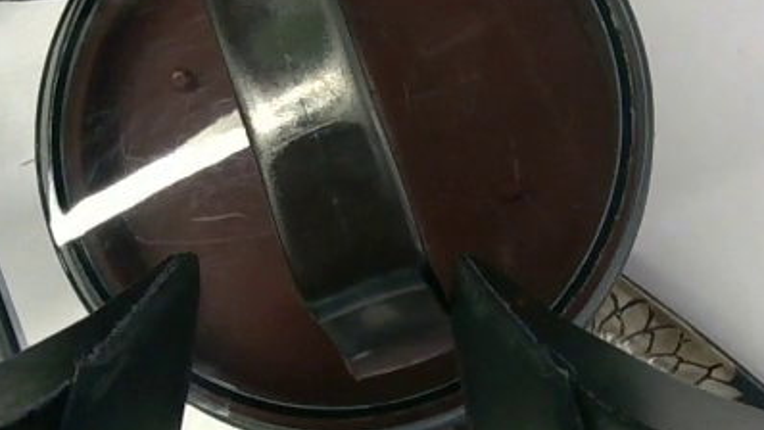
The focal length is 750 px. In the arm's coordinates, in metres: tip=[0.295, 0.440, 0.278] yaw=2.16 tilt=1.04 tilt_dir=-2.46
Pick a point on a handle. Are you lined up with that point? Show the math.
Handle: pixel (342, 212)
Where the gripper would land if lowered vertically: (321, 265)
Offset right in the picture ≈ 0.008 m
Offset up in the picture ≈ 0.008 m
Picture right, in the arm's axes = (cos(yaw), sin(yaw)) = (cos(2.16), sin(2.16)) = (-0.556, 0.831)
Picture up, in the arm's axes = (-sin(yaw), cos(yaw)) = (-0.831, -0.556)
Move = offset right × picture right + offset up × picture up = 0.008 × (-0.556, 0.831) + 0.008 × (-0.831, -0.556) = (-0.011, 0.002) m
Target = tip + move = (0.295, 0.440) + (-0.011, 0.002) = (0.284, 0.442) m
Length of the move = √((-0.011)² + 0.002²) = 0.011 m
Lined up (within 0.02 m)? 0.011 < 0.02, so yes
